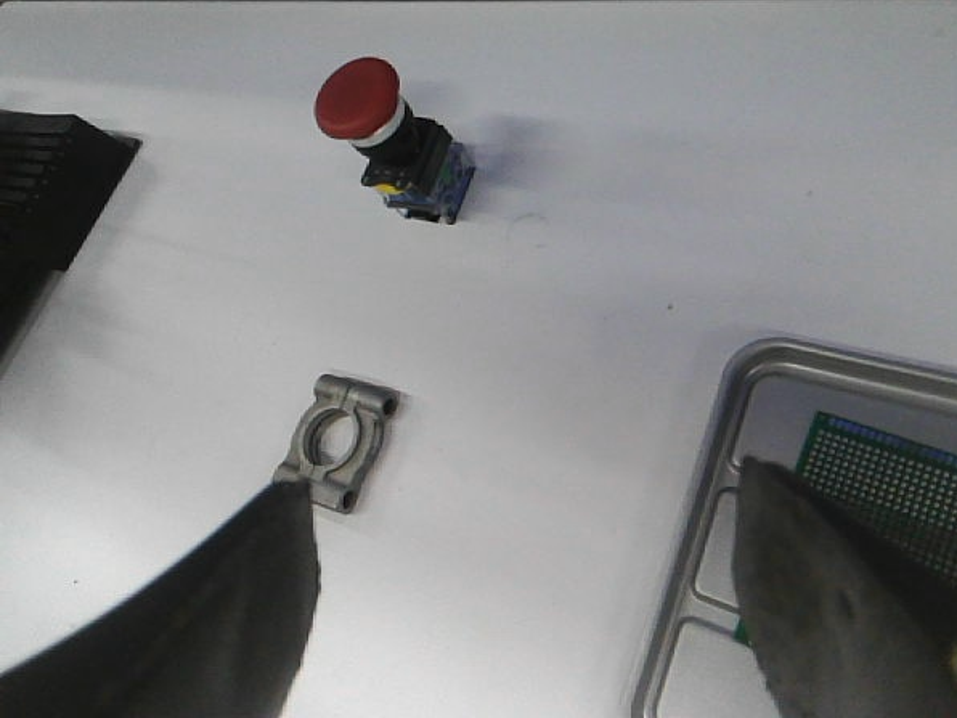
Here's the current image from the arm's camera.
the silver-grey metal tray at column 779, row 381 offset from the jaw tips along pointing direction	16 cm
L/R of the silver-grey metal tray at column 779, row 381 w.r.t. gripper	right
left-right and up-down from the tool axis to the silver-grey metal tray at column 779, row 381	right 9 cm, then down 5 cm
